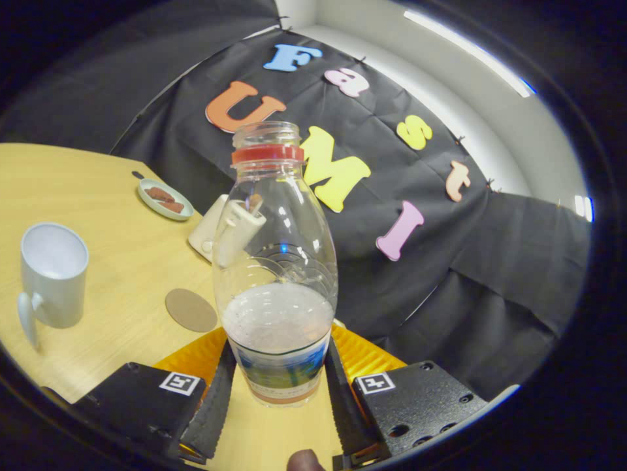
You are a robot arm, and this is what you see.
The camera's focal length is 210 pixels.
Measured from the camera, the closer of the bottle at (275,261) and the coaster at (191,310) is the bottle.
